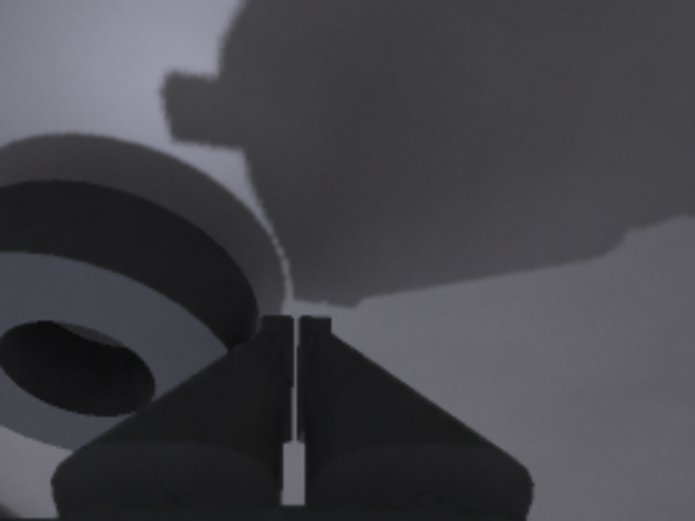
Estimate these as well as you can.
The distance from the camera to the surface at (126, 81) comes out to 11.6 cm.
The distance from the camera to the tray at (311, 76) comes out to 11.4 cm.
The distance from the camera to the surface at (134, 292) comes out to 12.4 cm.
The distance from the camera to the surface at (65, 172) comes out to 13.1 cm.
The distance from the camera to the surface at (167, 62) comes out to 11.4 cm.
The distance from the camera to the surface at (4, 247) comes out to 12.0 cm.
